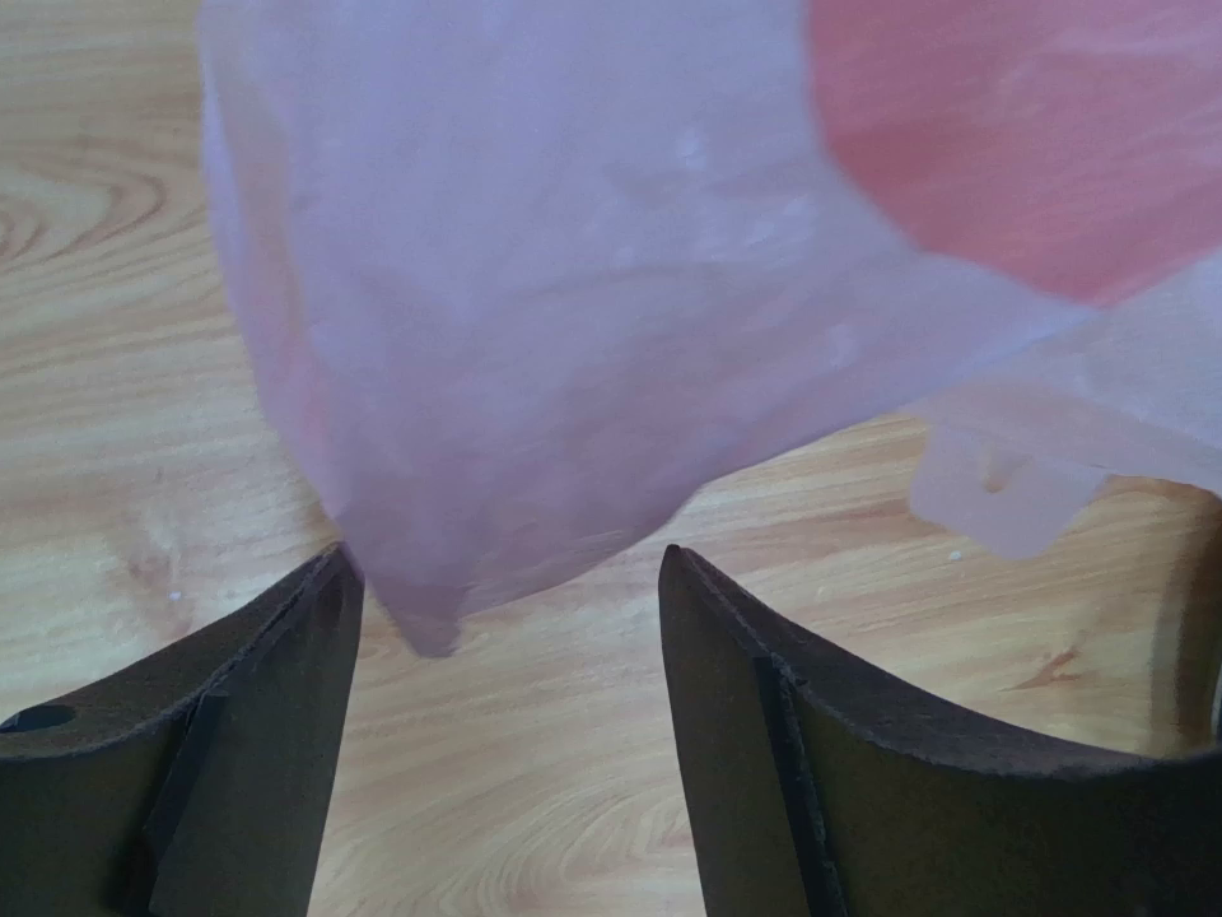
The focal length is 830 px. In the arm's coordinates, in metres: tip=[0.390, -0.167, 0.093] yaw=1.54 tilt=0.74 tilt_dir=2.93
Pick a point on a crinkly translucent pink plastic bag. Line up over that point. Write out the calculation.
Crinkly translucent pink plastic bag: pixel (630, 233)
Where the gripper would land: (467, 495)
Offset right in the image ~ 0.043 m
Offset up in the image ~ 0.069 m
Image right, in the arm's axes = (cos(yaw), sin(yaw)) = (cos(1.54), sin(1.54)) = (0.031, 1.000)
Image up, in the arm's axes = (-sin(yaw), cos(yaw)) = (-1.000, 0.031)
Move = offset right * image right + offset up * image up = 0.043 * (0.031, 1.000) + 0.069 * (-1.000, 0.031) = (-0.068, 0.045) m
Target = tip + move = (0.390, -0.167) + (-0.068, 0.045) = (0.322, -0.122) m
Length of the move = sqrt((-0.068)**2 + 0.045**2) = 0.082 m
Already lined up (within 0.02 m)? 0.082 >= 0.02, so no
